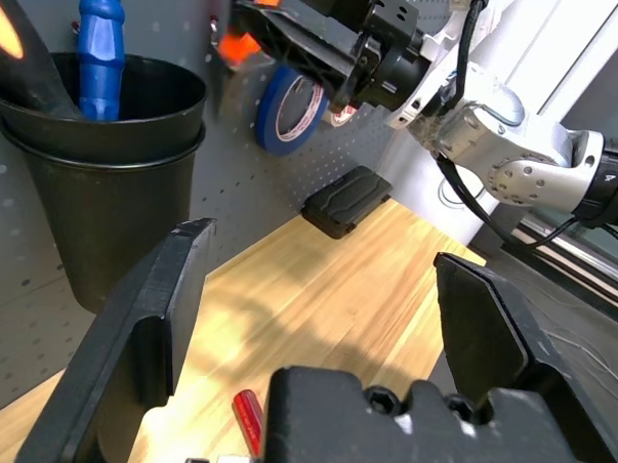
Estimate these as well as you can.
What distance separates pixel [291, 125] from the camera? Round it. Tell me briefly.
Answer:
From the lens, pixel [291, 125] is about 18 inches away.
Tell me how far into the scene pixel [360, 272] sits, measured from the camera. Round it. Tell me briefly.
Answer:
Seen from the camera, pixel [360, 272] lies at a depth of 24 inches.
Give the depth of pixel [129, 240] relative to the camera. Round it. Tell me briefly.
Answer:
The estimated depth of pixel [129, 240] from the camera is 7 inches.
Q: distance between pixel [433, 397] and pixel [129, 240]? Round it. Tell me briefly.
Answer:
The distance from pixel [433, 397] to pixel [129, 240] is 6 inches.
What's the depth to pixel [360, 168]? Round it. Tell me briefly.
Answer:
From the viewpoint of this photo, pixel [360, 168] is 31 inches away.
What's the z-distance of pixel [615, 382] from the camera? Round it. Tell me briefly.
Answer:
The depth of pixel [615, 382] is 58 inches.
